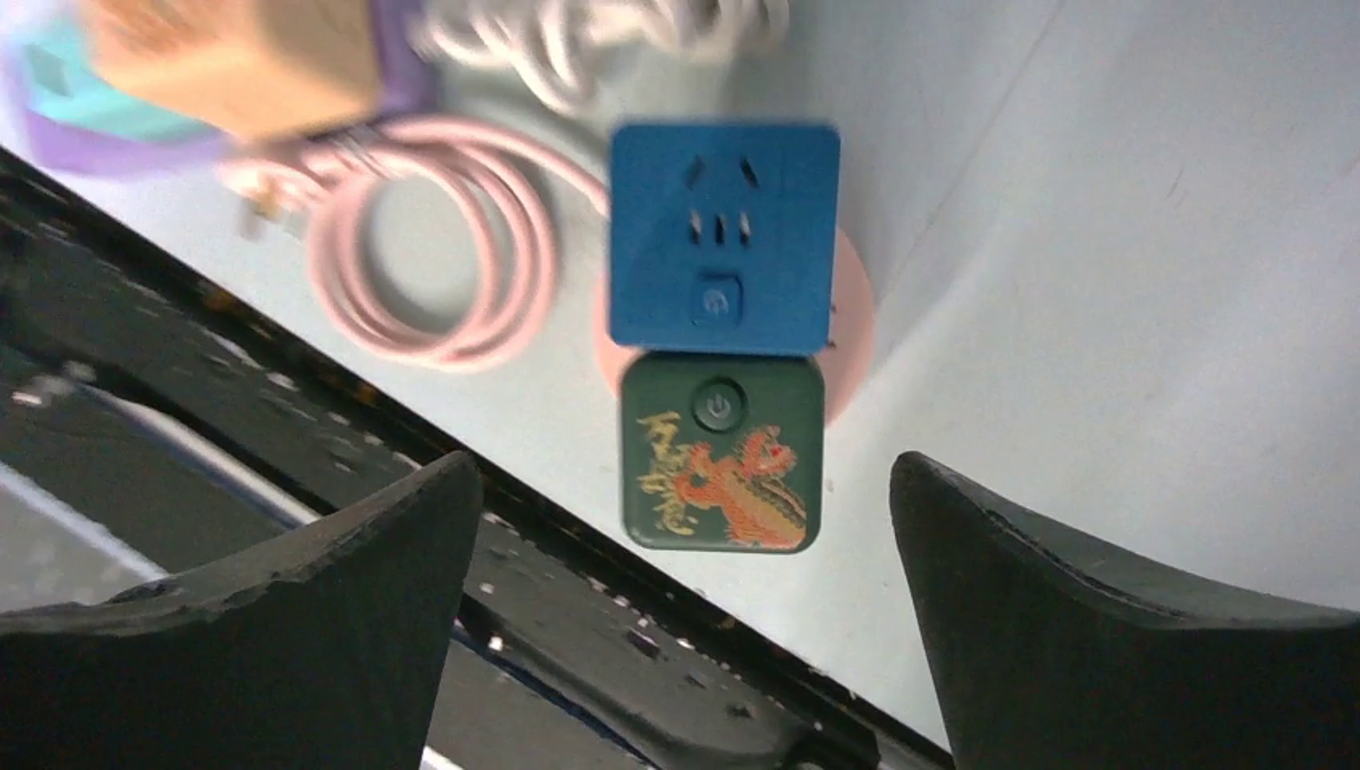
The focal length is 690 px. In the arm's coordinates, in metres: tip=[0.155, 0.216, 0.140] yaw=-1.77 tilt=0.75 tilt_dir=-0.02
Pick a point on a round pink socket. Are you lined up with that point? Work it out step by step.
Round pink socket: at (847, 353)
Where the gripper would land, going straight down: (708, 430)
Offset right in the picture ≈ 0.041 m
Offset up in the picture ≈ 0.011 m
Picture right, in the arm's axes = (cos(yaw), sin(yaw)) = (cos(-1.77), sin(-1.77)) = (-0.198, -0.980)
Picture up, in the arm's axes = (-sin(yaw), cos(yaw)) = (0.980, -0.198)
Move = offset right × picture right + offset up × picture up = 0.041 × (-0.198, -0.980) + 0.011 × (0.980, -0.198) = (0.003, -0.042) m
New position = tip + move = (0.155, 0.216) + (0.003, -0.042) = (0.158, 0.174) m
Distance to move = √(0.003² + (-0.042)²) = 0.042 m
Lined up (within 0.02 m)? 0.042 ≥ 0.02, so no
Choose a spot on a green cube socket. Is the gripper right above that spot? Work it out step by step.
Green cube socket: at (720, 413)
Where the gripper would land, going straight down: (708, 430)
Offset right in the picture ≈ 0.003 m
Offset up in the picture ≈ 0.006 m
Picture right, in the arm's axes = (cos(yaw), sin(yaw)) = (cos(-1.77), sin(-1.77)) = (-0.198, -0.980)
Picture up, in the arm's axes = (-sin(yaw), cos(yaw)) = (0.980, -0.198)
Move = offset right × picture right + offset up × picture up = 0.003 × (-0.198, -0.980) + 0.006 × (0.980, -0.198) = (0.005, -0.004) m
New position = tip + move = (0.155, 0.216) + (0.005, -0.004) = (0.160, 0.212) m
Distance to move = √(0.005² + (-0.004)²) = 0.006 m
Lined up (within 0.02 m)? 0.006 < 0.02, so yes
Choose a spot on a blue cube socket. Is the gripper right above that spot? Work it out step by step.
Blue cube socket: at (724, 188)
Where the gripper would land, going straight down: (708, 430)
Offset right in the picture ≈ 0.005 m
Offset up in the picture ≈ 0.063 m
Picture right, in the arm's axes = (cos(yaw), sin(yaw)) = (cos(-1.77), sin(-1.77)) = (-0.198, -0.980)
Picture up, in the arm's axes = (-sin(yaw), cos(yaw)) = (0.980, -0.198)
Move = offset right × picture right + offset up × picture up = 0.005 × (-0.198, -0.980) + 0.063 × (0.980, -0.198) = (0.061, -0.017) m
New position = tip + move = (0.155, 0.216) + (0.061, -0.017) = (0.216, 0.199) m
Distance to move = √(0.061² + (-0.017)²) = 0.063 m
Lined up (within 0.02 m)? 0.063 ≥ 0.02, so no
